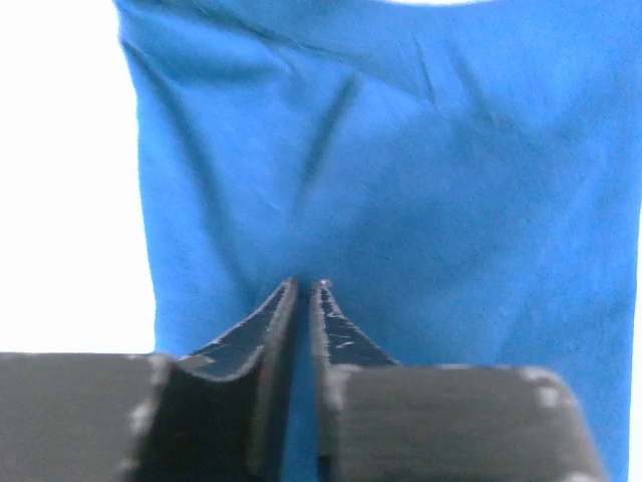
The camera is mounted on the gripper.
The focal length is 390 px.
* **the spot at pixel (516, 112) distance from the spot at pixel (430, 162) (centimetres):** 3.8
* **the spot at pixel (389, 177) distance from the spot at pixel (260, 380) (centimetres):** 10.8
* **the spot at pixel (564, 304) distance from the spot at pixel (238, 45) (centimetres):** 15.8
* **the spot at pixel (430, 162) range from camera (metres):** 0.149
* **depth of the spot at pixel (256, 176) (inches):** 5.9
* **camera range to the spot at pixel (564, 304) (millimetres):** 149
